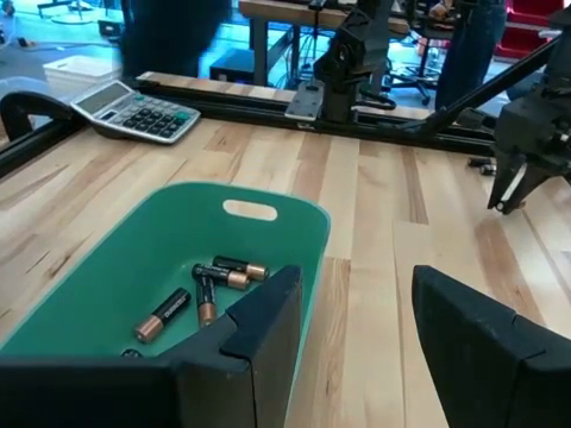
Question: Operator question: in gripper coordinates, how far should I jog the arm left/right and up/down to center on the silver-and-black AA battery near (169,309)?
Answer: 12.9 cm left; 11.0 cm down

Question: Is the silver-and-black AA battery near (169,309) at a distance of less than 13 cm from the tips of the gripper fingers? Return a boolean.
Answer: false

